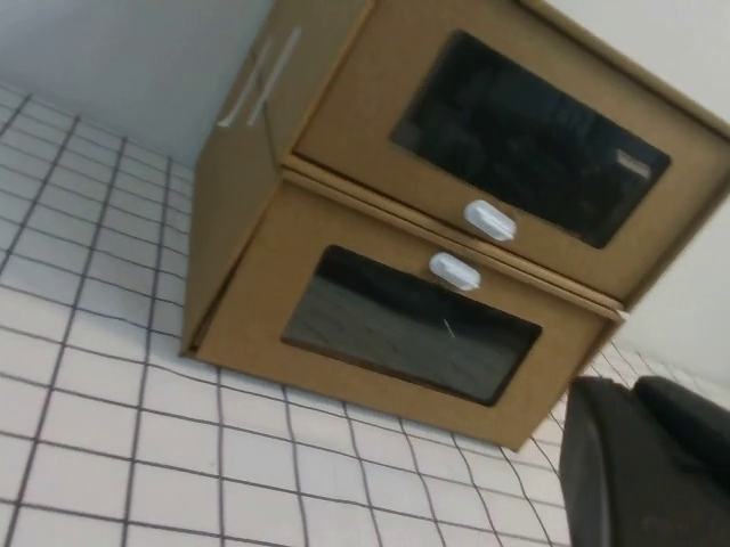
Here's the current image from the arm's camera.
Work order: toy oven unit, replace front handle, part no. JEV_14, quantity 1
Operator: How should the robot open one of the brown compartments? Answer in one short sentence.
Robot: Grip its white handle and pull gently, keeping clear of the dark window.
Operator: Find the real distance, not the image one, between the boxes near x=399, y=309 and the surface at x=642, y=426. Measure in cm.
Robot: The Euclidean distance from the boxes near x=399, y=309 to the surface at x=642, y=426 measures 36.7 centimeters.
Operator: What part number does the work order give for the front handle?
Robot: JEV_14
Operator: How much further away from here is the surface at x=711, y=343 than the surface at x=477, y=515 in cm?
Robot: In this image, the surface at x=711, y=343 is behind the surface at x=477, y=515 by roughly 53.7 centimeters.
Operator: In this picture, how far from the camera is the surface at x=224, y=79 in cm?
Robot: Measured from the camera, the surface at x=224, y=79 is 69.6 centimeters away.
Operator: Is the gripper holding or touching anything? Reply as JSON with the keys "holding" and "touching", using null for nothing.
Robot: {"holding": null, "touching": null}
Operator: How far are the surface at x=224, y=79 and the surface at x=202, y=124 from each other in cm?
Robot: The distance of the surface at x=224, y=79 from the surface at x=202, y=124 is about 5.3 centimeters.
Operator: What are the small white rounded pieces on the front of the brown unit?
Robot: Door handles
